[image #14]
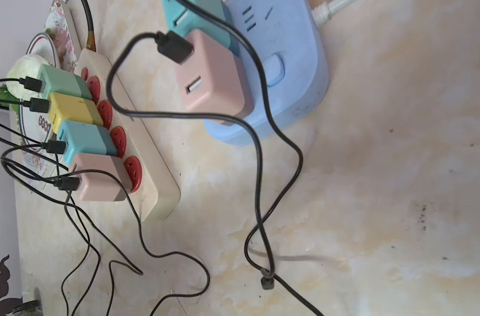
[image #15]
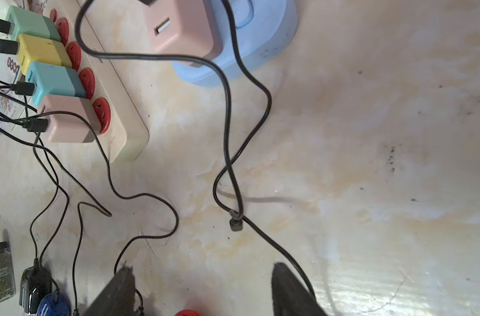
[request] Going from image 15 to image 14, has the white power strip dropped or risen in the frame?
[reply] dropped
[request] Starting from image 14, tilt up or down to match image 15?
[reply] down
